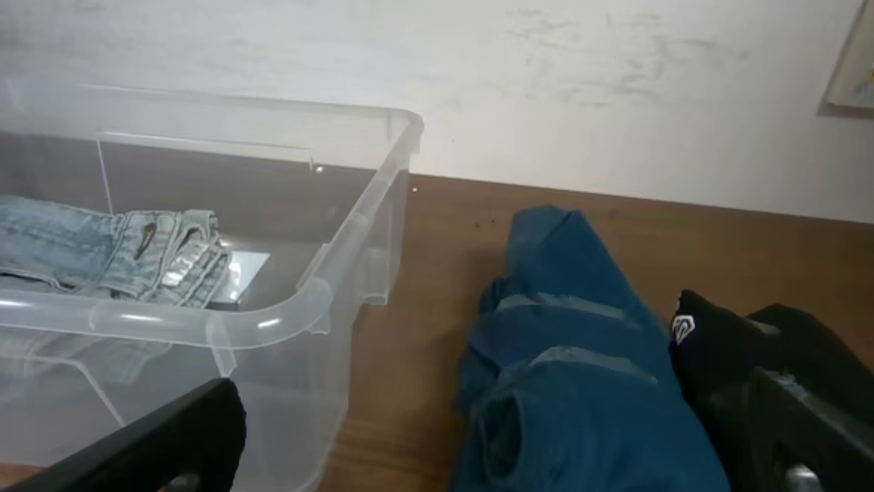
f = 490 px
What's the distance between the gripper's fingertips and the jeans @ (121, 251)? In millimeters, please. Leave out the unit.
350
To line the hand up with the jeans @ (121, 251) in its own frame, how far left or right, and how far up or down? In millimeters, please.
251 to the left / 86 down
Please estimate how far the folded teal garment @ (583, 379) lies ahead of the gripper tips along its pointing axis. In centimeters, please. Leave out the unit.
11.0
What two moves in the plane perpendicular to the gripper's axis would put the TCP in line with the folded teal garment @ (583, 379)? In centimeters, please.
5.2 to the right / 9.1 down
